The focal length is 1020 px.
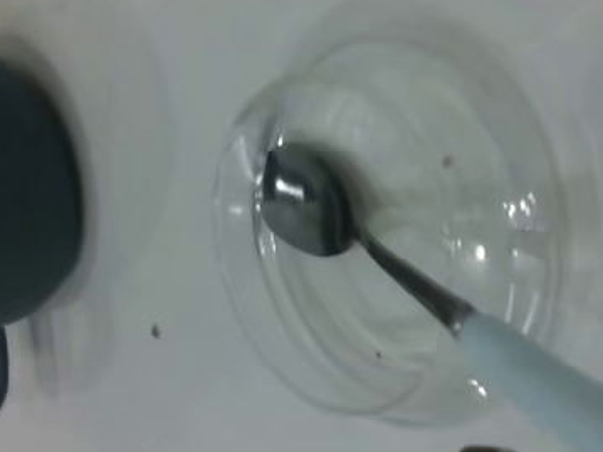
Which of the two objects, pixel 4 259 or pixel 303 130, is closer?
pixel 303 130

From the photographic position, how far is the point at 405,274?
0.222 metres

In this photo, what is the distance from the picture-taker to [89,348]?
0.343 m

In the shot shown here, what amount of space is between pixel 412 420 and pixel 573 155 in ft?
0.259

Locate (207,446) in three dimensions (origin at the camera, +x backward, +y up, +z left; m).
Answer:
(-0.302, -0.065, 0.028)

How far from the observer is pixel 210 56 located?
26.4cm

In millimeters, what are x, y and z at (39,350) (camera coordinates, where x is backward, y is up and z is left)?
(-370, -45, 94)

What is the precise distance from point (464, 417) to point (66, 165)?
0.156 m

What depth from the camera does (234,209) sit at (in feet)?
0.886

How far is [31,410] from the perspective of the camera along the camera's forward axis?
0.385 meters

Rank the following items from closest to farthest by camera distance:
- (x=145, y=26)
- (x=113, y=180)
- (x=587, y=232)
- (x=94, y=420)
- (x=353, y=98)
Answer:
(x=587, y=232) < (x=353, y=98) < (x=145, y=26) < (x=113, y=180) < (x=94, y=420)

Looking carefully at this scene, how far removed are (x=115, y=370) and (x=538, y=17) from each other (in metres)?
0.197

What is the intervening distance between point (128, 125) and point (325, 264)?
0.085 m

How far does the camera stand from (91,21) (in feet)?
0.992

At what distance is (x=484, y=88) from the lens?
0.663ft

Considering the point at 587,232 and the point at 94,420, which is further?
the point at 94,420

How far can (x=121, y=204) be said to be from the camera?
1.017 ft

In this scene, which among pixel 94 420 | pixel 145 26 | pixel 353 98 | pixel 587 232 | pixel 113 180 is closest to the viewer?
pixel 587 232

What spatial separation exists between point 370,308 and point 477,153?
0.052m

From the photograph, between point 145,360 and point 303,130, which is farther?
point 145,360

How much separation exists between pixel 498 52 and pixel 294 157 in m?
0.061

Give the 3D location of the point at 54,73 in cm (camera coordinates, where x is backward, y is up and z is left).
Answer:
(-32.4, 4.8, 7.7)

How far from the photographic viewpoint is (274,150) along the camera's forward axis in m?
0.249
